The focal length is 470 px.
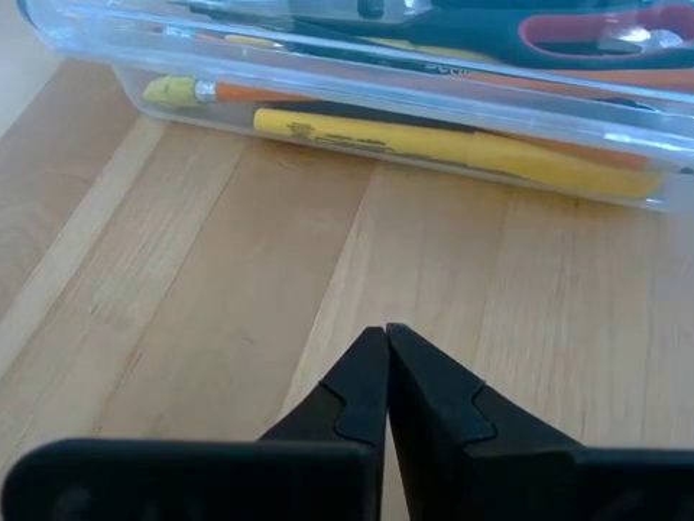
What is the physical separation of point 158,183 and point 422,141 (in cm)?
9.1

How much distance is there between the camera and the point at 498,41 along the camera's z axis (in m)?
0.15

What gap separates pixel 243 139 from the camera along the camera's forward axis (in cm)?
16.8

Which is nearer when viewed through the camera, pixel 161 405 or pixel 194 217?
pixel 161 405

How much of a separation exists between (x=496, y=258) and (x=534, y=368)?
3.5cm

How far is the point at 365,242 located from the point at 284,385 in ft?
0.17

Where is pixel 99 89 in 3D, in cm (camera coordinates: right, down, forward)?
(-9.8, -6.8, 18.0)

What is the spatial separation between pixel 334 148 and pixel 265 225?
0.04 metres

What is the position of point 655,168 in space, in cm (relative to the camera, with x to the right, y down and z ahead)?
(8.9, -2.6, 13.8)

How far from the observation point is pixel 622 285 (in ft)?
0.47

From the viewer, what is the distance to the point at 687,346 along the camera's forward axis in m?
0.14

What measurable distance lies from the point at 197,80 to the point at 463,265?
0.10 meters

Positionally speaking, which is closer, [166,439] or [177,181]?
[166,439]

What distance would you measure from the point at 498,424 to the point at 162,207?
13.1 centimetres

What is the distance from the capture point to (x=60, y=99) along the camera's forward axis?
178 millimetres

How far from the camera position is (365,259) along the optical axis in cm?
14.7

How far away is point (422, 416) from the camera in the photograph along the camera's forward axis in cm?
7.1

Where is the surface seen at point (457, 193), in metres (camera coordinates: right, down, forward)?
(0.037, -0.022, 0.158)

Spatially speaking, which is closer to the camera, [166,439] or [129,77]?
[166,439]

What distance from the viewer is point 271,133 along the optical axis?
160mm

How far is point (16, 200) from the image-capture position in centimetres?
15.6
